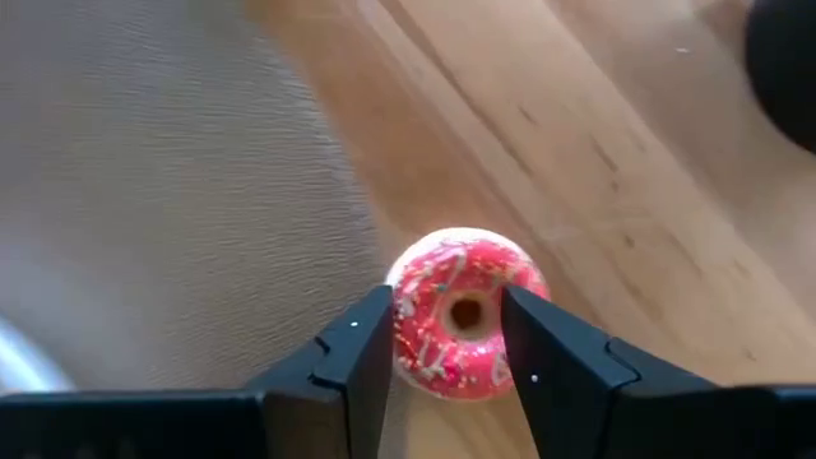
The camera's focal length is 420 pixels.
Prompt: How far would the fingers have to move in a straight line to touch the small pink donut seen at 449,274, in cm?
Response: 0.7cm

